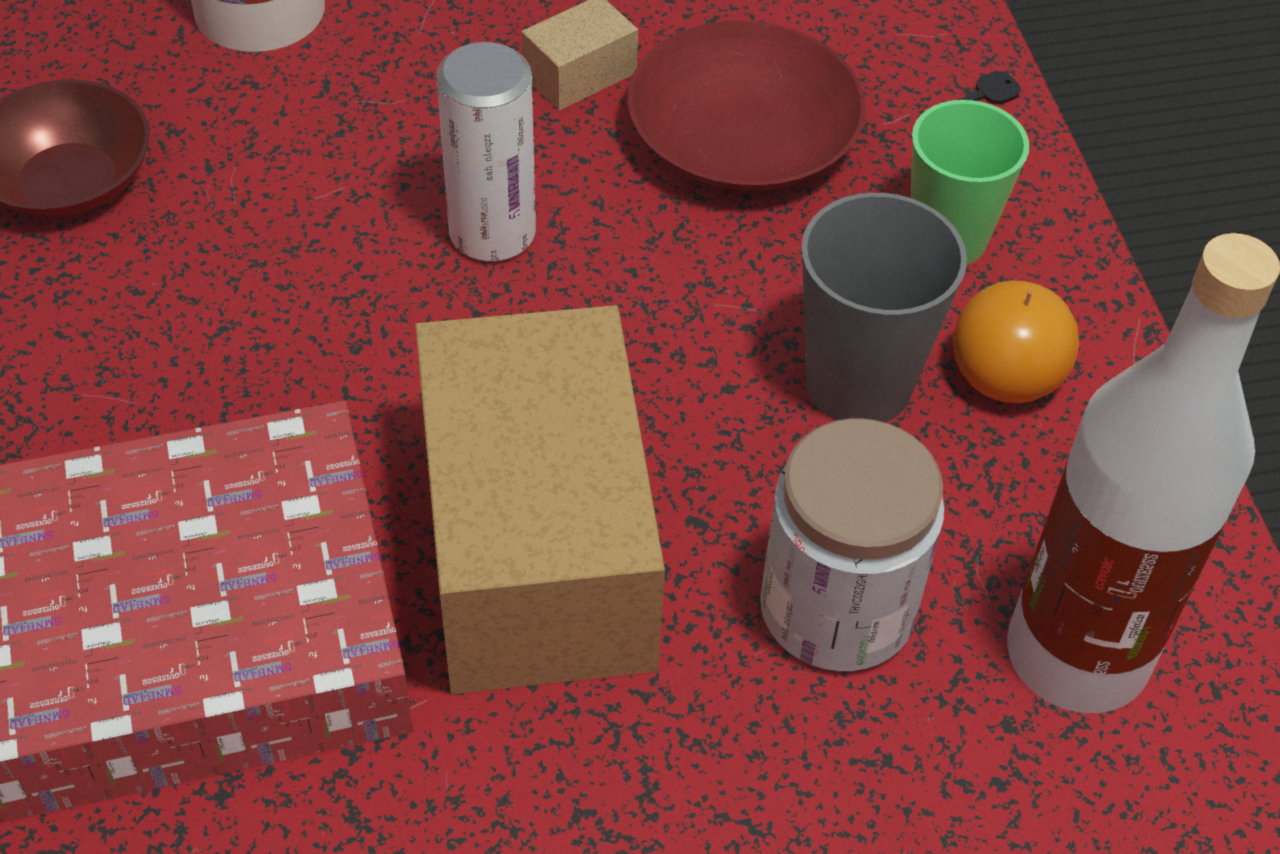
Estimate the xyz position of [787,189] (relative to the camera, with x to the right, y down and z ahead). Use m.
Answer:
(0.093, -0.150, 1.178)

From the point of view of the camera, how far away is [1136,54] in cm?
261.0

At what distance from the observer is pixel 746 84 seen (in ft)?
4.02

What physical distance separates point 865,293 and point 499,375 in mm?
236

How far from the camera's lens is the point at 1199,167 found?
2.48 m

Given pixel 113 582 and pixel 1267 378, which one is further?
pixel 1267 378

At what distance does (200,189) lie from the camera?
116.5cm

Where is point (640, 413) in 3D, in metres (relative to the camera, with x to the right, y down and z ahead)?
(0.000, -0.008, 1.067)

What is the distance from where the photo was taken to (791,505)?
35.07 inches

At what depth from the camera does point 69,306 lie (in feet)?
3.62

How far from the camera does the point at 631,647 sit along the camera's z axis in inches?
37.04

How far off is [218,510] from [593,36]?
0.43 metres

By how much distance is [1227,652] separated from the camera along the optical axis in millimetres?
980

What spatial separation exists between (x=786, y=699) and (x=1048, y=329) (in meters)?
0.26

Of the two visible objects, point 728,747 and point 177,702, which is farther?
point 728,747

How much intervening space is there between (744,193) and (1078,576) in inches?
15.57

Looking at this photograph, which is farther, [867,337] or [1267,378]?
[1267,378]
